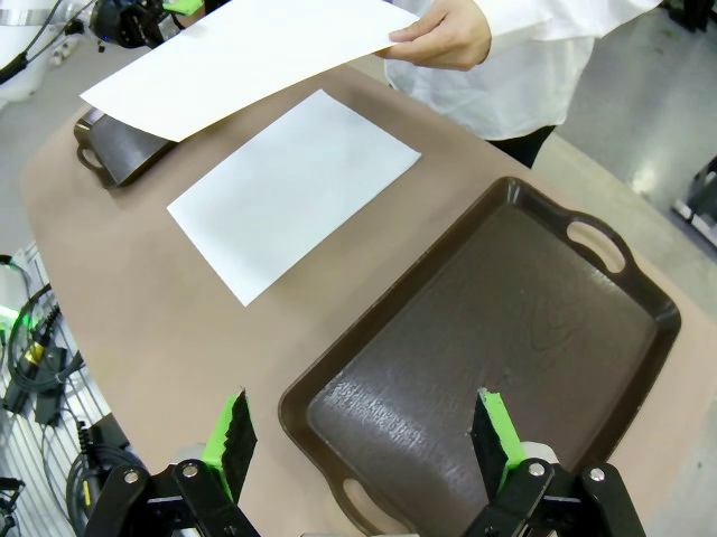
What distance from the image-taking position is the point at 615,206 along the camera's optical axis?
1458 mm

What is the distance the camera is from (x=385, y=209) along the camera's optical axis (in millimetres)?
487

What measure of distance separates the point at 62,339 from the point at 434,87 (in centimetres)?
81.6

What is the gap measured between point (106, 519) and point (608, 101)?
2.386 meters

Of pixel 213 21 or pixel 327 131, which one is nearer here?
pixel 213 21

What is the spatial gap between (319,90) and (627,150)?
1711 mm

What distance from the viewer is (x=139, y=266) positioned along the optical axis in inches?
19.35

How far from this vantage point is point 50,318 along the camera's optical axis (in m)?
0.625

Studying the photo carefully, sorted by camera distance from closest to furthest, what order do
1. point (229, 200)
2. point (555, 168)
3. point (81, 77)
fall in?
point (229, 200)
point (555, 168)
point (81, 77)

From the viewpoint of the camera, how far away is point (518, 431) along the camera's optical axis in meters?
0.365

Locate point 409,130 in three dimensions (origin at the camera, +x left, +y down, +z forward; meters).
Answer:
(-0.068, -0.213, 0.537)

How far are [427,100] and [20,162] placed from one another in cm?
299.8

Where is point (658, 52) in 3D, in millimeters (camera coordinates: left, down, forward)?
(-2079, -1612, 1926)

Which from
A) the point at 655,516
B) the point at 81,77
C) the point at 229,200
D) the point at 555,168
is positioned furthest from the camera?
the point at 81,77

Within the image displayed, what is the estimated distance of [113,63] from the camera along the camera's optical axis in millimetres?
2384

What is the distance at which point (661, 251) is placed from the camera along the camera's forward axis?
4.488 feet

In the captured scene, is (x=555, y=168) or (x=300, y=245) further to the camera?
(x=555, y=168)

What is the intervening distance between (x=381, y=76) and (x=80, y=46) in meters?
3.159

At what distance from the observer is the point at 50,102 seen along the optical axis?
92.04 inches

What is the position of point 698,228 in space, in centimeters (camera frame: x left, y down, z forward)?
(-154.6, -24.5, 137.6)

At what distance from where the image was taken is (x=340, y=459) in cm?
36.9

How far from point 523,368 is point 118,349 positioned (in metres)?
0.481

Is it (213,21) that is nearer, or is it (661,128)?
(213,21)
